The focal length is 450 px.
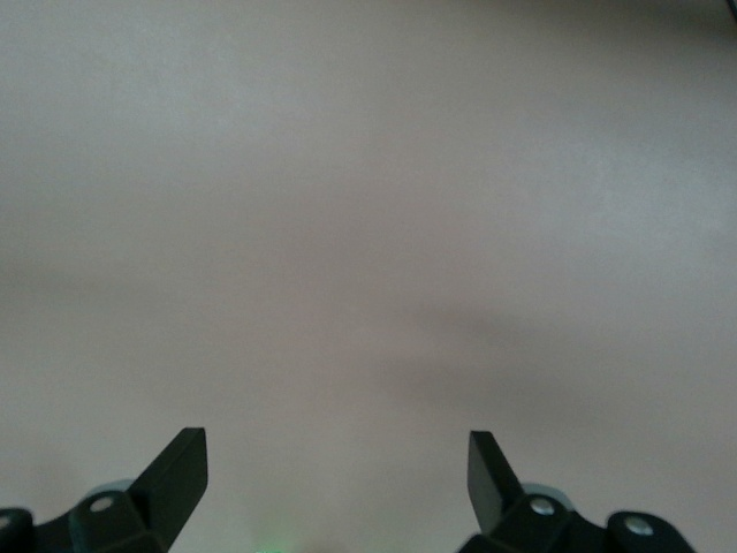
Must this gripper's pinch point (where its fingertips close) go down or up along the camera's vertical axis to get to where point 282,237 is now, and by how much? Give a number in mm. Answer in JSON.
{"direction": "up", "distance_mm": 111}

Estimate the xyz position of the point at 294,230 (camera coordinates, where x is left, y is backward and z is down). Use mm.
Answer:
(98, -565, -60)

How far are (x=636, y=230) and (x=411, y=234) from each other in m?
0.297

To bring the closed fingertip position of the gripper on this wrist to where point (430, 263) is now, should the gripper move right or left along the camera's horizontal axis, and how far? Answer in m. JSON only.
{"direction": "right", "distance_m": 0.087}

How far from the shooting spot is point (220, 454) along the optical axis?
0.628m

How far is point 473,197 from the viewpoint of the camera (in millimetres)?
565

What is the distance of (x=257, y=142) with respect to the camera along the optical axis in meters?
0.541

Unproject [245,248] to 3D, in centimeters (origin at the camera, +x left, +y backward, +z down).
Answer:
(16.0, -56.8, -3.8)

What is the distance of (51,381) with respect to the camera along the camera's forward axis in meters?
0.595

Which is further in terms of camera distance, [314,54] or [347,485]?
[347,485]

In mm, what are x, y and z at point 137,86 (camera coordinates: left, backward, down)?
(277, -522, -226)

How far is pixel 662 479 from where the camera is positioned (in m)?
0.664

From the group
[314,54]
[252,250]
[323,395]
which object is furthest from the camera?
[323,395]

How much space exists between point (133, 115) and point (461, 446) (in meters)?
0.612

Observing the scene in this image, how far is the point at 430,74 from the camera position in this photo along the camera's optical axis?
532mm

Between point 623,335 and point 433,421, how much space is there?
0.289 m

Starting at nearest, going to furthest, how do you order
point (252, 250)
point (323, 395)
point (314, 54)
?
1. point (314, 54)
2. point (252, 250)
3. point (323, 395)

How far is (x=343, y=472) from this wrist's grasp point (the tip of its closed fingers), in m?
0.527

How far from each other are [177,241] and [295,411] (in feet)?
0.907

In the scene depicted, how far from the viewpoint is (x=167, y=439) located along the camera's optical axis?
0.619 m

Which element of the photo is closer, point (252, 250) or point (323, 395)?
point (252, 250)

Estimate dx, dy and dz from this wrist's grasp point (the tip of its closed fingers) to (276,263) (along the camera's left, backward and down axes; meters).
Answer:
(0.111, -0.409, -0.079)

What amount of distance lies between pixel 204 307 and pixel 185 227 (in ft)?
0.345

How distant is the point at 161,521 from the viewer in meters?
0.118

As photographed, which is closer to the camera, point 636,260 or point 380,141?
point 380,141

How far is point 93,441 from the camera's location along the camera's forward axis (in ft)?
2.021

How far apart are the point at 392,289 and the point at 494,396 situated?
214mm
